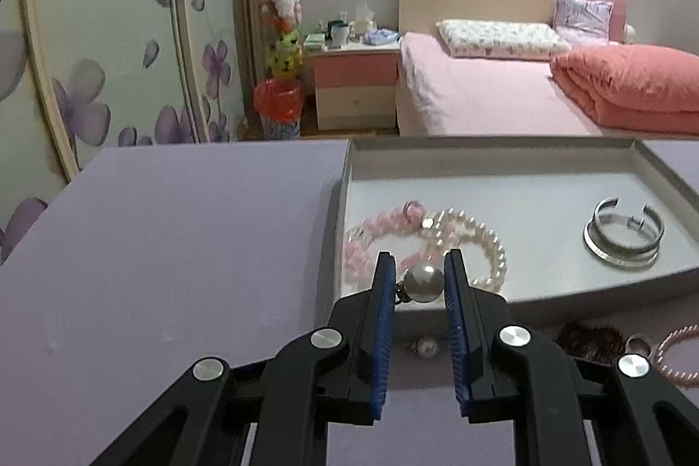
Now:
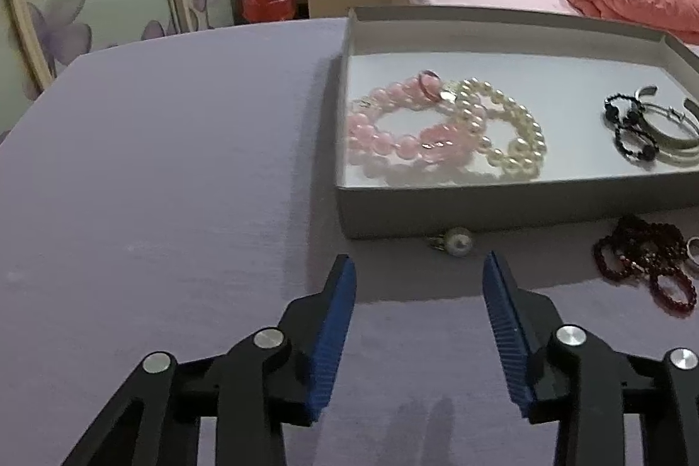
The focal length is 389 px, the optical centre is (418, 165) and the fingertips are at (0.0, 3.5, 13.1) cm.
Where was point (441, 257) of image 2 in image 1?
[413, 358]
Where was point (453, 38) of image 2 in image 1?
[440, 164]
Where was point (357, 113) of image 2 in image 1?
[352, 240]
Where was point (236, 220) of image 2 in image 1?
[253, 322]
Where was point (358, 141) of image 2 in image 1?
[352, 264]
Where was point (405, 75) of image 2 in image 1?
[394, 204]
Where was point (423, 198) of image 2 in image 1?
[400, 316]
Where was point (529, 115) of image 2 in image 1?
[496, 239]
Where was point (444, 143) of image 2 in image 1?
[421, 267]
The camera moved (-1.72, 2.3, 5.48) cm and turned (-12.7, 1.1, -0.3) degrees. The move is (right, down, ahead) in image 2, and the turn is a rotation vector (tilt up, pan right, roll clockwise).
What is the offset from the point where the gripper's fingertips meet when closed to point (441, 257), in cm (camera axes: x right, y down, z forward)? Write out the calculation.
In image 1: (413, 358)
Lens distortion: large, but it mostly cancels out here
Without the rotation = (413, 358) rotated by (12.7, -1.1, 0.3) degrees = (405, 260)
Parallax in x = 405 - 441 = -36 px
Pixels from centre = 405 - 418 = -13 px
Depth = (focal length × move right - pixels from centre × move ahead) / parallax = (389 × (-1.72) - (-13) × 5.48) / (-36) = (-669.08 - (-71.24)) / (-36) = -597.84 / (-36) = 16.6 cm
Right of the camera = (x - centre x) × depth / focal length = (441 - 418) × 16.6 / 389 = 1.0 cm
Down from the camera = (y - centre y) × depth / focal length = (257 - 165) × 16.6 / 389 = 3.9 cm
From the fingertips = (right, down, depth) - fingertips = (1.0, 3.9, 16.6) - (0.0, 3.5, 13.1) = (1.0, 0.4, 3.5) cm
Between the fingers? no
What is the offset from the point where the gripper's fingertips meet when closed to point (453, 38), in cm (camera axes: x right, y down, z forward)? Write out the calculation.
In image 1: (440, 164)
Lens distortion: too large to triangulate
Depth by eye ≈ 31.6 cm
Right of the camera ≈ 2.9 cm
Down from the camera ≈ -10.8 cm
From the fingertips = (right, down, depth) - fingertips = (2.9, -10.8, 31.6) - (0.0, 3.5, 13.1) = (2.9, -14.3, 18.5) cm
Between the fingers? no
